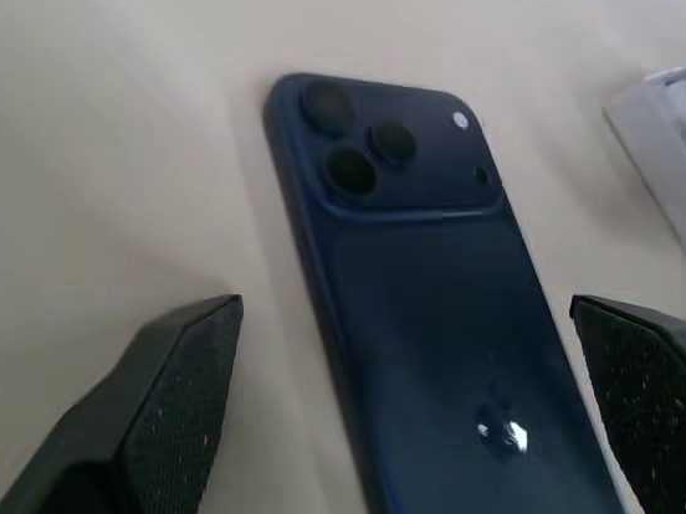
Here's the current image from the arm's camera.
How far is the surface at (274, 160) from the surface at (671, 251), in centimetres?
18.9 centimeters
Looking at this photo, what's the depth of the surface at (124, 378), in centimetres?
6.5 centimeters
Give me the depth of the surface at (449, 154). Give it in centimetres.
14.4 centimeters
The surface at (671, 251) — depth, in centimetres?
21.3 centimeters
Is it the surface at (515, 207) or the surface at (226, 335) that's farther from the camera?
the surface at (515, 207)
